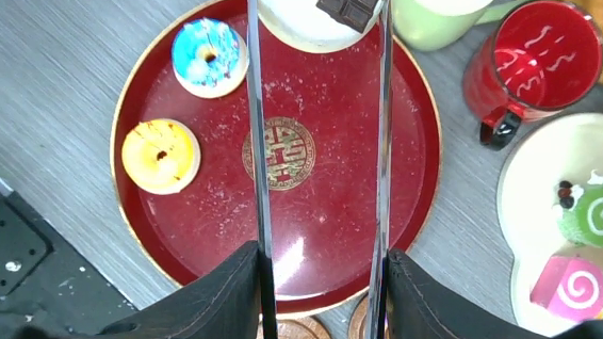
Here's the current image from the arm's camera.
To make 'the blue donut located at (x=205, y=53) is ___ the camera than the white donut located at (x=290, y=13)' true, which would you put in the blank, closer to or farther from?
farther from
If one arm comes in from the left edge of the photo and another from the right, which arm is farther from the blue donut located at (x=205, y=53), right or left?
right
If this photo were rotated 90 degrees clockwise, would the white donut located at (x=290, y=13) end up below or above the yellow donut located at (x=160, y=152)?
below
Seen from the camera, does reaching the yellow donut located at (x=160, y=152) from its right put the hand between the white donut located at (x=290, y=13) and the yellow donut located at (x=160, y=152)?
yes
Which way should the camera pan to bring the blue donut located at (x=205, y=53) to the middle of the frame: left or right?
left
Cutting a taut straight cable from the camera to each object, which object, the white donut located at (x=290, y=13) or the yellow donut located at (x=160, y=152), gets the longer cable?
the yellow donut
